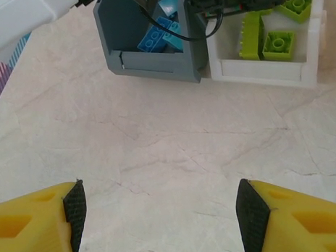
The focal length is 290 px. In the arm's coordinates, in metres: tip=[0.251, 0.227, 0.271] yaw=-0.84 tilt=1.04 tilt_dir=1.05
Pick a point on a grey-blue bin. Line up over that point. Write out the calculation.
Grey-blue bin: pixel (146, 62)
Going straight down, the gripper lands at: (279, 228)
Gap right in the picture ≈ -0.127 m
Gap up in the picture ≈ 0.213 m
Picture right, in the arm's axes = (cos(yaw), sin(yaw)) = (cos(-0.84), sin(-0.84)) = (0.667, -0.745)
Picture up, in the arm's axes = (-sin(yaw), cos(yaw)) = (0.745, 0.667)
Move = gap right × picture right + gap up × picture up = -0.127 × (0.667, -0.745) + 0.213 × (0.745, 0.667) = (0.074, 0.237) m
Goal = tip + move = (0.251, 0.227) + (0.074, 0.237) = (0.325, 0.464) m
Length of the move = √(0.074² + 0.237²) = 0.248 m
Lined up before moving (within 0.02 m)? 0.248 ≥ 0.02, so no
